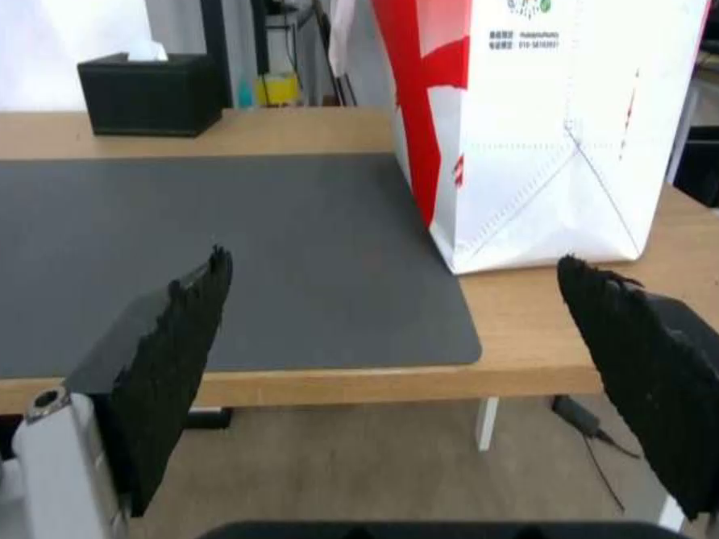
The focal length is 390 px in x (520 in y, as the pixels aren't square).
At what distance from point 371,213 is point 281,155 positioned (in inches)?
8.80

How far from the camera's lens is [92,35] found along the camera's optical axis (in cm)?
81.5

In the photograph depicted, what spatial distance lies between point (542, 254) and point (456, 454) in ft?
3.225

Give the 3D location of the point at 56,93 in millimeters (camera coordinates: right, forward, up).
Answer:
(-668, 855, 290)

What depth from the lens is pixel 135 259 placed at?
0.416m

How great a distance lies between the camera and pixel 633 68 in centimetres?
32.7

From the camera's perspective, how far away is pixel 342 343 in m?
0.330

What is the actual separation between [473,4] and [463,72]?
3.8 cm

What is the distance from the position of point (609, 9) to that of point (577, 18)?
0.026 meters

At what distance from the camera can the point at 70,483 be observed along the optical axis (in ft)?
0.201

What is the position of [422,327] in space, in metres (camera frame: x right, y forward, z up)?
(0.055, 0.343, -0.038)

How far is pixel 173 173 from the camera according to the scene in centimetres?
58.1

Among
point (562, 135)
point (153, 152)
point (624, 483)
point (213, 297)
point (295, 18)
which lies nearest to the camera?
point (213, 297)

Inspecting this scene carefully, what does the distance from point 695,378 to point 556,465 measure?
1.338 metres

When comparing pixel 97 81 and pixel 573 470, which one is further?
pixel 573 470

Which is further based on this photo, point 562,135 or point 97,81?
point 97,81

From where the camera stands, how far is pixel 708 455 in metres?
0.075

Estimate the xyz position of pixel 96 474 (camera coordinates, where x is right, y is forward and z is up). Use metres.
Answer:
(-0.045, 0.066, -0.026)

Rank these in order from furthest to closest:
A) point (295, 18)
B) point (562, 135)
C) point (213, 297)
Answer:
1. point (295, 18)
2. point (562, 135)
3. point (213, 297)

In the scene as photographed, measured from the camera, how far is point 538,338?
0.334m

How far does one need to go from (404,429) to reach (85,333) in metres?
1.102

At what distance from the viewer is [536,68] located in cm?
32.2
